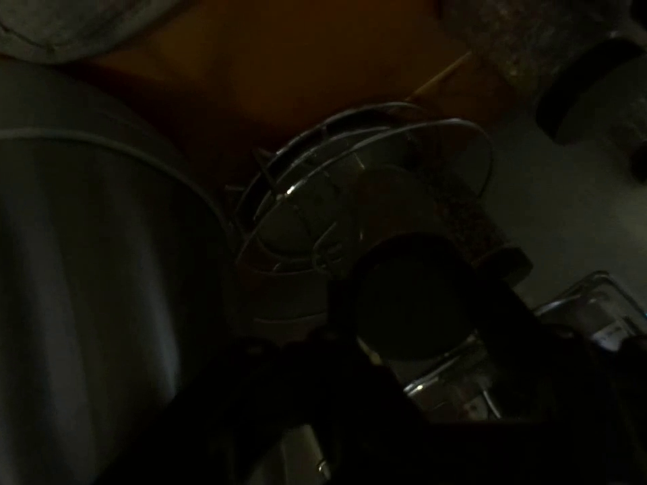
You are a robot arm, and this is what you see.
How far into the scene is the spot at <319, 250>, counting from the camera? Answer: 34.2 cm
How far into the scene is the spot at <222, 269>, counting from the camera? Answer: 20.3 cm
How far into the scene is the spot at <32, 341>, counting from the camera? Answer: 13.2 cm
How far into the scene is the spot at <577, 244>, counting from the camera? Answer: 32.7 cm
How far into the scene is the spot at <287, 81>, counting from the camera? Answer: 23.6 cm
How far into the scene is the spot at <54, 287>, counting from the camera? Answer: 14.0 cm
